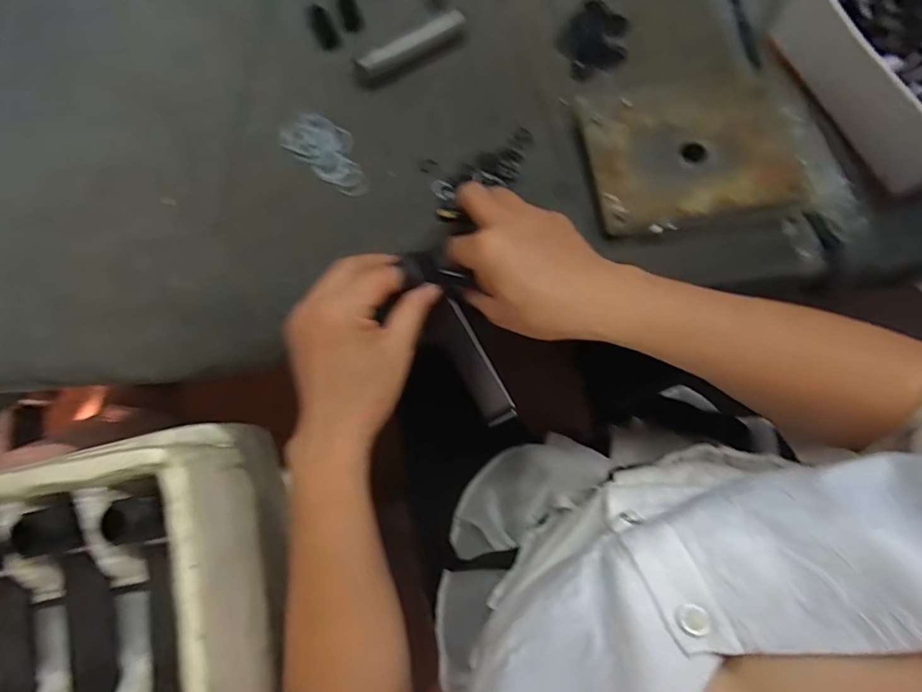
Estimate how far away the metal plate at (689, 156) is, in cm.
39.2
